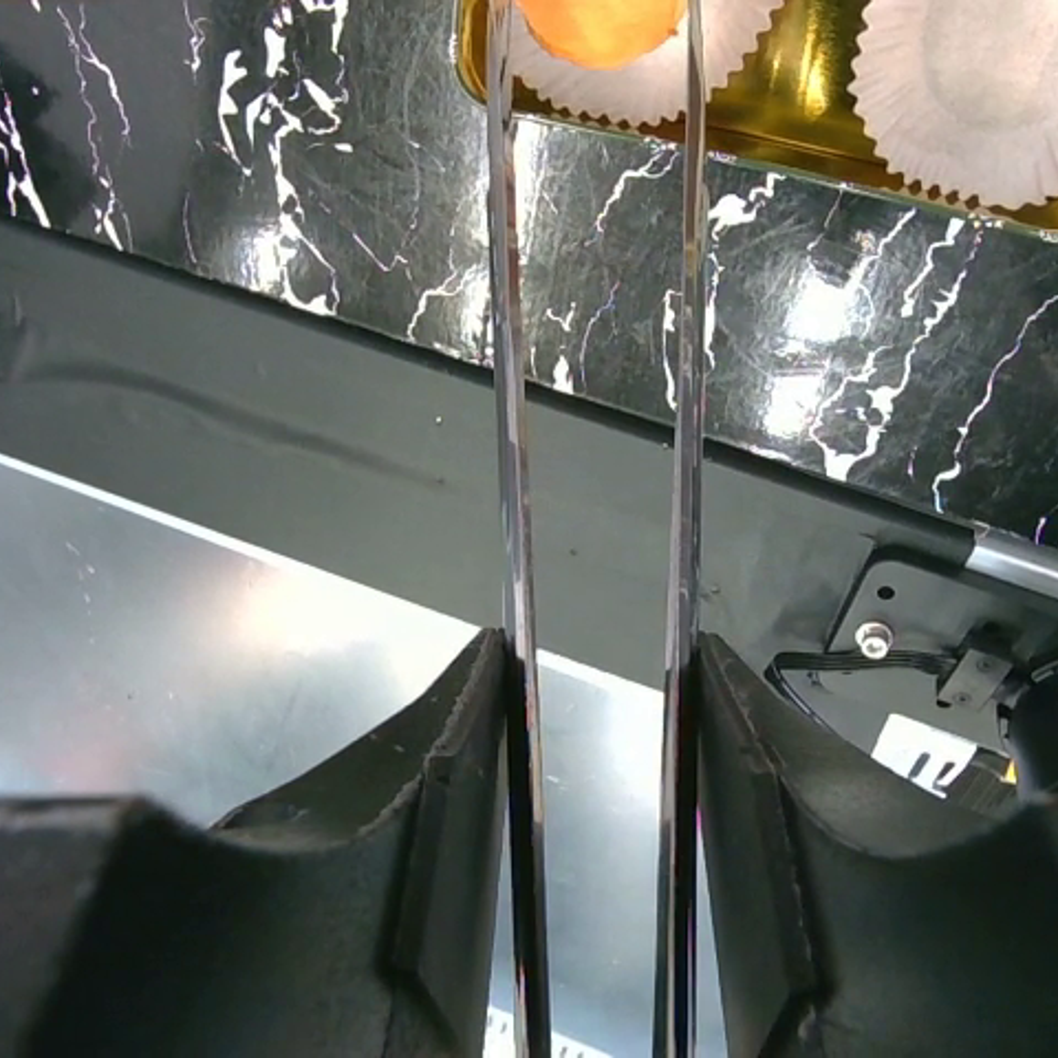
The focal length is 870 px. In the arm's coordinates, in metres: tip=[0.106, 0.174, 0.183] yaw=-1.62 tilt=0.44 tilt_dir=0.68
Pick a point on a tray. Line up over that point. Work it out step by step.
Tray: pixel (783, 115)
Where the gripper would land: (763, 339)
Gap right in the picture ≈ 0.004 m
Gap up in the picture ≈ 0.071 m
Picture right, in the arm's axes = (cos(yaw), sin(yaw)) = (cos(-1.62), sin(-1.62)) = (-0.049, -0.999)
Picture up, in the arm's axes = (-sin(yaw), cos(yaw)) = (0.999, -0.049)
Move = gap right · picture right + gap up · picture up = 0.004 · (-0.049, -0.999) + 0.071 · (0.999, -0.049) = (0.071, -0.007) m
New position = tip + move = (0.106, 0.174) + (0.071, -0.007) = (0.177, 0.167) m
Distance to move = √(0.071² + (-0.007)²) = 0.071 m
Already lined up (within 0.02 m)? 0.071 ≥ 0.02, so no
